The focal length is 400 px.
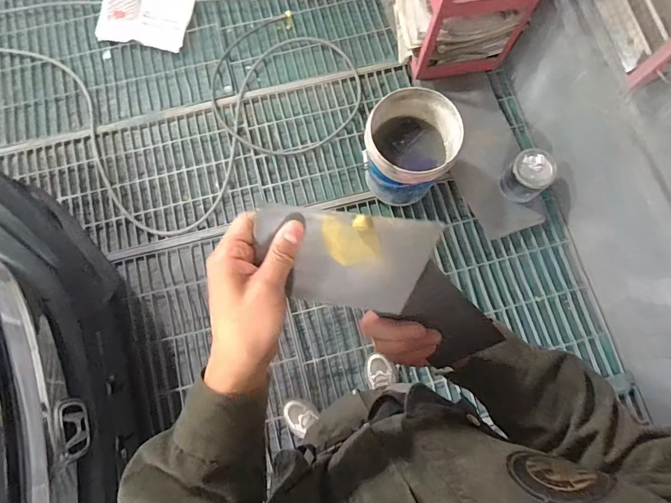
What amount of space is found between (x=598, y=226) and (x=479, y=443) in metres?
1.359

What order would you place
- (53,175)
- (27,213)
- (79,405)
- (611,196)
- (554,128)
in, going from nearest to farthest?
(79,405)
(27,213)
(611,196)
(554,128)
(53,175)

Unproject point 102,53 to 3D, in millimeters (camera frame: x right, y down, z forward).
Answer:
(-1054, -895, 1812)

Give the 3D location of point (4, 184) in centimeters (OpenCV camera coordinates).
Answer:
(-95.0, -19.3, 114.7)

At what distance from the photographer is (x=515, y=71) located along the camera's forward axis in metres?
1.624

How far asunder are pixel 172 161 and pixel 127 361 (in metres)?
0.854

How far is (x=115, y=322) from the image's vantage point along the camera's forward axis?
1.213 meters

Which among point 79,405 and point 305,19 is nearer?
point 79,405

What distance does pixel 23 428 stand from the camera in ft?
2.860

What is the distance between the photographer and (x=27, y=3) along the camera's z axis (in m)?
1.855

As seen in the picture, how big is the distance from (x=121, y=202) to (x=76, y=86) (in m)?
0.598

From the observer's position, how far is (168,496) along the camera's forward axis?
0.964ft

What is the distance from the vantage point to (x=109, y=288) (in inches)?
49.80

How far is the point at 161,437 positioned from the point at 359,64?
5.698 ft

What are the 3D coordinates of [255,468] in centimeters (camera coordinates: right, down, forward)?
(-6.6, 17.8, 32.7)

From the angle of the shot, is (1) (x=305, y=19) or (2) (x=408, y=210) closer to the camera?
(2) (x=408, y=210)

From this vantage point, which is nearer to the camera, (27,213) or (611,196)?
(27,213)

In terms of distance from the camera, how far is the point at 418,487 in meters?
0.303

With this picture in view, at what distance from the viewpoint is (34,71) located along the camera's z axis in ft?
5.880

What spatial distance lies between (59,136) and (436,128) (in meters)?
1.594

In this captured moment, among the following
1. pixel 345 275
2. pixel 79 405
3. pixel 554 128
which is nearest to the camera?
pixel 345 275

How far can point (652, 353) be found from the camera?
131.8 centimetres

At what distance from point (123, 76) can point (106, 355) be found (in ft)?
4.287
